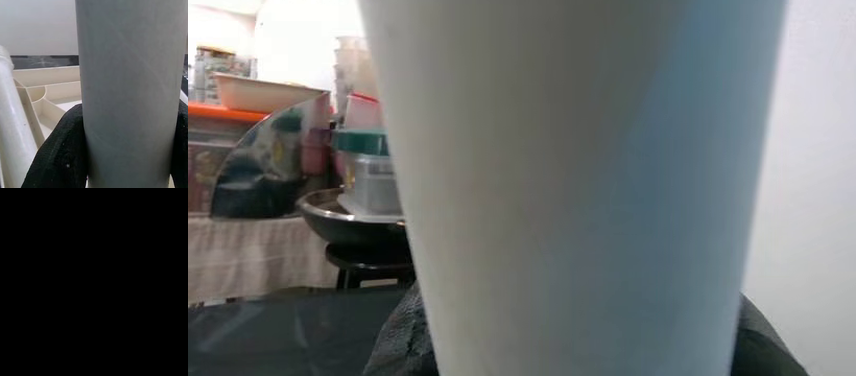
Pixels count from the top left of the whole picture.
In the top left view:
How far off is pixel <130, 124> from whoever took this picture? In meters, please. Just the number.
0.060
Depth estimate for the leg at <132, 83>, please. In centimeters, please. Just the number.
5.6
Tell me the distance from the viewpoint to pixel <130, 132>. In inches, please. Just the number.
2.4
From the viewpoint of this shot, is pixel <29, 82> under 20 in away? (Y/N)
Y
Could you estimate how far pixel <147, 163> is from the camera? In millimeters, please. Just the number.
66
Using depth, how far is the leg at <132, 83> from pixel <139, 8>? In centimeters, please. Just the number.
2.2
